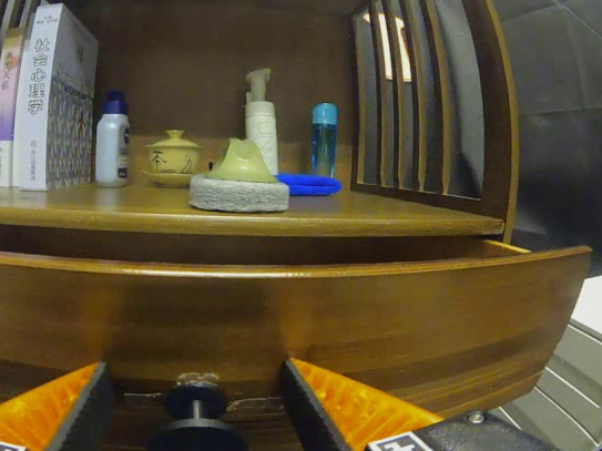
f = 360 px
Depth-wise, of the surface at <63, 407> and the blue bottle at <323, 137>, the nearer is the surface at <63, 407>.
Depth-wise, of the countertop stand upright books at <43, 100> and the small lidded teacup at <172, 159>, the nearer is the countertop stand upright books.
Depth-wise, of the blue cap at <115, 102> and the green handle at <242, 162>, the nearer is the green handle.
